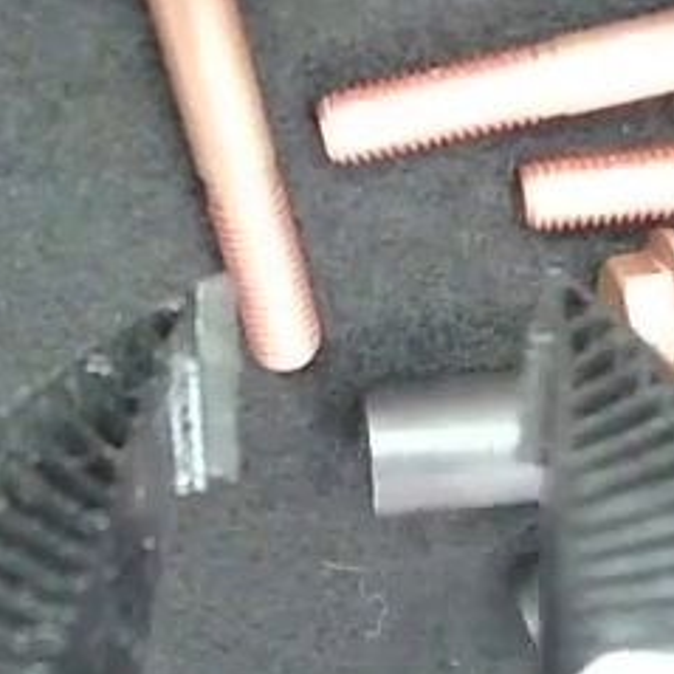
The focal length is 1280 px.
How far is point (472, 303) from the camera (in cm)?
15.5
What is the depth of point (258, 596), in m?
0.169
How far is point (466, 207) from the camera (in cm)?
15.1
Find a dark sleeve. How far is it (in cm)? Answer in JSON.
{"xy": [444, 444], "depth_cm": 15.3}
